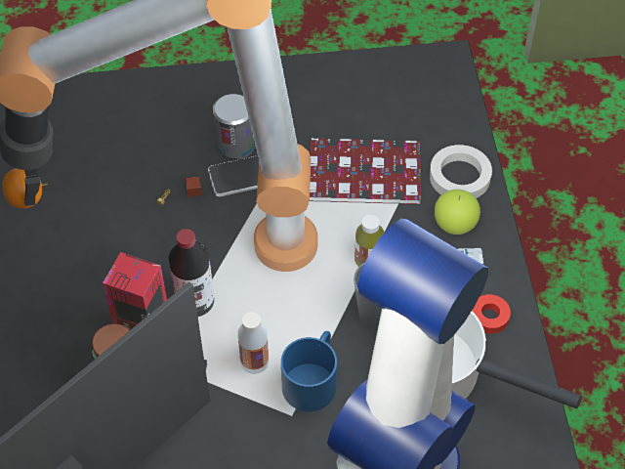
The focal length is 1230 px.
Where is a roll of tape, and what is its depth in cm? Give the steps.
Pixel: (498, 308)
Edges: (479, 320), (507, 303)
Size in the image = √((507 − 479)² + (320 − 303)²) = 33 px
Real size ≈ 5.8 cm
Distance from the camera = focal length × real size ÷ size in the image = 1230 × 5.8 ÷ 33 = 216.2 cm
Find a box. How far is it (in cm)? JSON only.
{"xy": [133, 289], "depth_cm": 192.3}
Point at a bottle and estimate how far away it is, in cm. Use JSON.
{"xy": [366, 237], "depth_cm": 210.4}
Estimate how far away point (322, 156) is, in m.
2.305
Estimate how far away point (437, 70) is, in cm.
244.8
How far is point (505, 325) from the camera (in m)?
2.098
